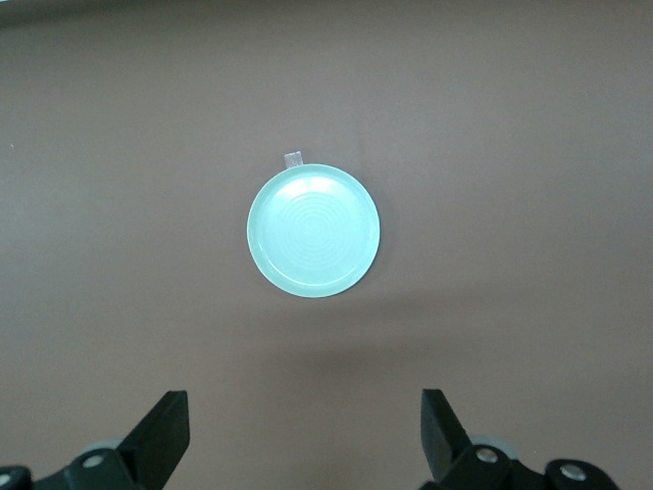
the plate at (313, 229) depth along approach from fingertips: 39.9 centimeters
